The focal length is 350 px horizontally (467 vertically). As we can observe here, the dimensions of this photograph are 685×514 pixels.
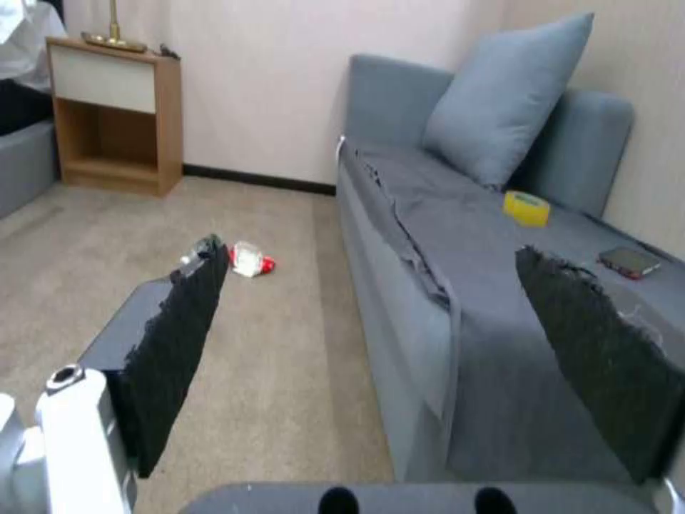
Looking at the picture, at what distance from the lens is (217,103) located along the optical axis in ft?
5.798

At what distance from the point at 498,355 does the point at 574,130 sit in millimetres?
936

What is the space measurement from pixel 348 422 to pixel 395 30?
1.545m

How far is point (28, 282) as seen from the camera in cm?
92.9

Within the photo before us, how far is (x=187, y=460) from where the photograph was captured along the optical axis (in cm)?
62.6

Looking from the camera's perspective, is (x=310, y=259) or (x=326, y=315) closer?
(x=326, y=315)

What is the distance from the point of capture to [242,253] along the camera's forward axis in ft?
3.850

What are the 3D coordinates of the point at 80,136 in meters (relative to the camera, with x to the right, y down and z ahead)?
(-1.165, -0.402, 1.518)

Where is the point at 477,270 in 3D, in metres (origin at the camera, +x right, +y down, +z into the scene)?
(0.242, 0.017, 0.624)

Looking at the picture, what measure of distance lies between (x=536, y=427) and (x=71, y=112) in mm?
1842

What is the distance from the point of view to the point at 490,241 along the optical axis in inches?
30.27

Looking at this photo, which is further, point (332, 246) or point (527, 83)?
point (332, 246)

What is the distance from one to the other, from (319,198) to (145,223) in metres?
0.869

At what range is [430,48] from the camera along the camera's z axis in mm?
1808

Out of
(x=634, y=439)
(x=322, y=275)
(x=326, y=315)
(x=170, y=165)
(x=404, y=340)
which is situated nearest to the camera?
(x=634, y=439)

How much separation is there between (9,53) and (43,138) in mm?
266

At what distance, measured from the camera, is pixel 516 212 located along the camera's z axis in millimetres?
952

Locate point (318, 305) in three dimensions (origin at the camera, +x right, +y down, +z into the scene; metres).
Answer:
(-0.079, 0.112, 1.100)

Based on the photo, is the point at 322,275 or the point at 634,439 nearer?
the point at 634,439

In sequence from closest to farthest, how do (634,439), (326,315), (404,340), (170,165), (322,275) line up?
(634,439)
(404,340)
(326,315)
(322,275)
(170,165)

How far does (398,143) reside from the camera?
5.720 feet

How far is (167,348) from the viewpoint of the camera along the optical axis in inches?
2.90

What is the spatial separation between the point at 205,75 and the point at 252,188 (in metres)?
0.472
